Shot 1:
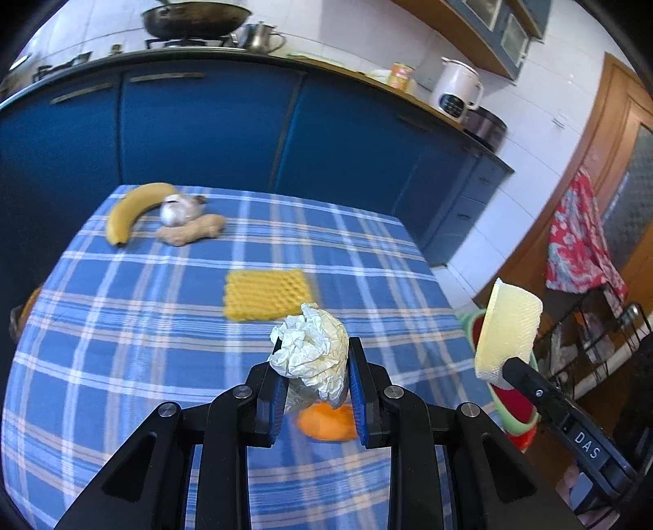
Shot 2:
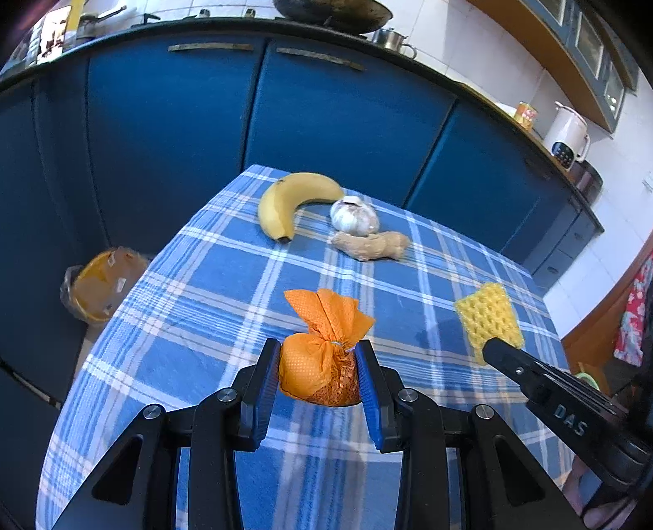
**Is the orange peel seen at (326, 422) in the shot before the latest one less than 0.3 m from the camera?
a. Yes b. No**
a

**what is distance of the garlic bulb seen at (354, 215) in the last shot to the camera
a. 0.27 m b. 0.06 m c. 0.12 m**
a

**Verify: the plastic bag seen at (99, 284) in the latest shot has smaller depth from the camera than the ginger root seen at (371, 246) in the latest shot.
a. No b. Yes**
a

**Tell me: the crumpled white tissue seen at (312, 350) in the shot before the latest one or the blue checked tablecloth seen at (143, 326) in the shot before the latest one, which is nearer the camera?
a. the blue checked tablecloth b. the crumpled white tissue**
b

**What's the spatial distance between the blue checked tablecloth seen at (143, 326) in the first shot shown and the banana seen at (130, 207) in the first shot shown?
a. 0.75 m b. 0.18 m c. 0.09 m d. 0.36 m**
b

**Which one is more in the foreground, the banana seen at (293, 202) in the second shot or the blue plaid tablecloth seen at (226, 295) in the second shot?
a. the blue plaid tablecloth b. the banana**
a

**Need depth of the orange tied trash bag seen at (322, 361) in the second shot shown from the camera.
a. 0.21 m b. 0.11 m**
b

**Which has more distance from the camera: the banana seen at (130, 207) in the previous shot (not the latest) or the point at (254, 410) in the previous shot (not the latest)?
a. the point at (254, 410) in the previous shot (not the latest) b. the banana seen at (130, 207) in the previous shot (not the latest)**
b

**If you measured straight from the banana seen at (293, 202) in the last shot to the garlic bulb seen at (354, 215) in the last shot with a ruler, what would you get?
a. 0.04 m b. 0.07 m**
b

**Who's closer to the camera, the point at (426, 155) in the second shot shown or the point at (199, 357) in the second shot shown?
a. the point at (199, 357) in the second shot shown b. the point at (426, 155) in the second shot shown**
a

